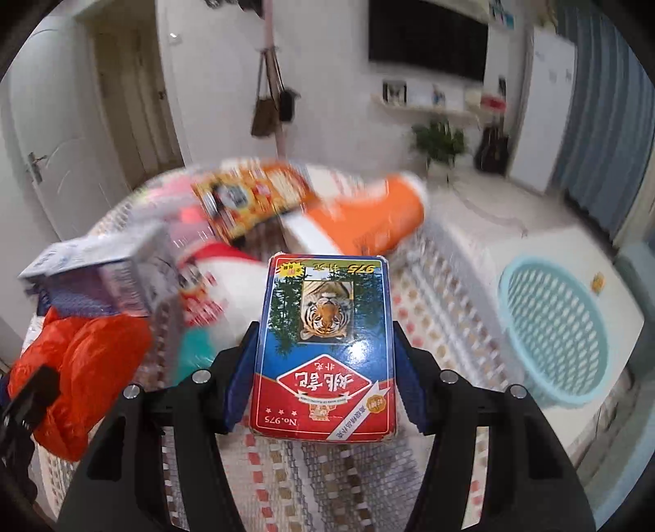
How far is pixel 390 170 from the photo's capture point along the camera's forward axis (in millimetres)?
1934

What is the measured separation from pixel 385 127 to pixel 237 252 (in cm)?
187.5

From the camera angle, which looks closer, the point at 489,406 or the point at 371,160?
the point at 489,406

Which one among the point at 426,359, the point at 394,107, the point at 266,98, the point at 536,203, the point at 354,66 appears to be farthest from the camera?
the point at 536,203

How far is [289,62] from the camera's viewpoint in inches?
46.95

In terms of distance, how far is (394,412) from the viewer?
8.3cm

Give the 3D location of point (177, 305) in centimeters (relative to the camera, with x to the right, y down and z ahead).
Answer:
(-9.6, 2.4, 13.9)

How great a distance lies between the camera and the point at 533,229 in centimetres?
141.2

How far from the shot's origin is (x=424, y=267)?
8.00 inches

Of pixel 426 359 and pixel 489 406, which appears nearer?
pixel 489 406

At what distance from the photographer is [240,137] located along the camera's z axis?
1498mm

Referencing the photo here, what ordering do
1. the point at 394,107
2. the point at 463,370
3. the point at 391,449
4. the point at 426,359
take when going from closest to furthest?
the point at 426,359 → the point at 391,449 → the point at 463,370 → the point at 394,107

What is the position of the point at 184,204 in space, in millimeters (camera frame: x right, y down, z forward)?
(-148, -65, 226)

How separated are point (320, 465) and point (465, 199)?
6.413 ft

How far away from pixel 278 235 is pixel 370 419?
0.184 m

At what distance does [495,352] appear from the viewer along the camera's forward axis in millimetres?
149

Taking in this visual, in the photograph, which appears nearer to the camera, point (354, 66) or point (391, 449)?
point (391, 449)

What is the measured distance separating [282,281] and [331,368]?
43 millimetres

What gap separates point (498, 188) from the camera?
1.819 m

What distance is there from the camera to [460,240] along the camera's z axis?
0.233m

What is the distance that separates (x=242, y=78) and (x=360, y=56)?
0.793m

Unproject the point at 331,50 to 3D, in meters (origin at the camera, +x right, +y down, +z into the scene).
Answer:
(0.025, -1.399, 1.179)

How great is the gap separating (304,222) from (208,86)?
1.692 meters
